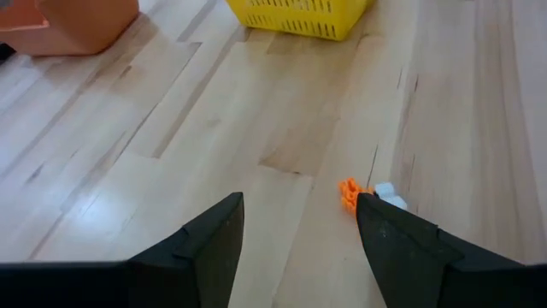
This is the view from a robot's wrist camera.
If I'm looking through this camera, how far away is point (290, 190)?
0.184 m

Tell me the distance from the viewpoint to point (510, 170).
0.156 m

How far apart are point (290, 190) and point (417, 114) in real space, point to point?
0.104 m

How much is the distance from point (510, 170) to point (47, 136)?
0.399 m

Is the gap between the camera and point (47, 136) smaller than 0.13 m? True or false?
false

